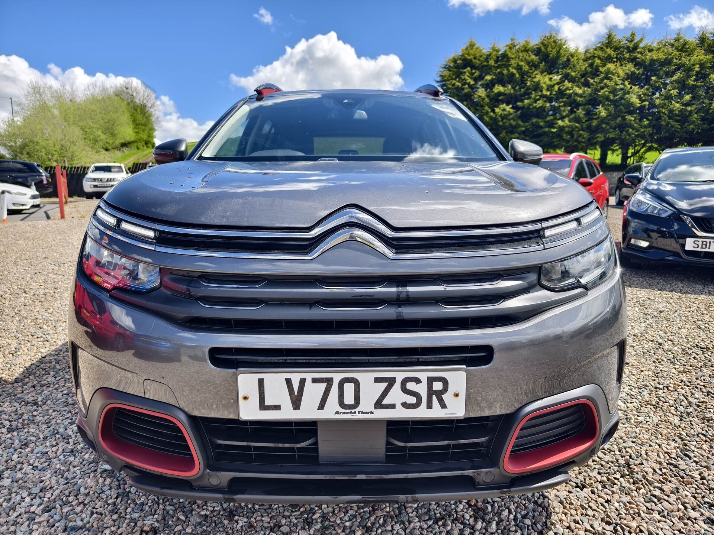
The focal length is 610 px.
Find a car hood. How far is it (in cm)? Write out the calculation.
Pixel: (347, 189)
Opposite edges: (108, 196), (589, 196)
Size in pixels = 589 - 108 = 481 px
Physical size ≈ 145.8 cm
Distance = focal length × physical size / size in pixels = 610 × 145.8 / 481 = 184.9 cm
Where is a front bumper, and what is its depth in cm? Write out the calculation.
Pixel: (210, 392)
Opposite edges: (77, 396), (617, 392)
Size in pixels = √((617 - 77)² + (396 - 392)²) = 540 px
Physical size ≈ 149.1 cm
Distance = focal length × physical size / size in pixels = 610 × 149.1 / 540 = 168.4 cm
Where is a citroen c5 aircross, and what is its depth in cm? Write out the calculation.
Pixel: (347, 311)
Opposite edges: (73, 311), (621, 307)
Size in pixels = √((621 - 73)² + (311 - 307)²) = 548 px
Physical size ≈ 152.7 cm
Distance = focal length × physical size / size in pixels = 610 × 152.7 / 548 = 170.0 cm
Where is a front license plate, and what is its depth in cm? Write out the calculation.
Pixel: (351, 394)
Opposite edges: (238, 396), (465, 394)
Size in pixels = √((465 - 238)² + (396 - 394)²) = 227 px
Physical size ≈ 60.8 cm
Distance = focal length × physical size / size in pixels = 610 × 60.8 / 227 = 163.4 cm
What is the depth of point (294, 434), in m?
1.709
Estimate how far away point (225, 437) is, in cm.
170.9
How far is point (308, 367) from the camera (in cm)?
162.0
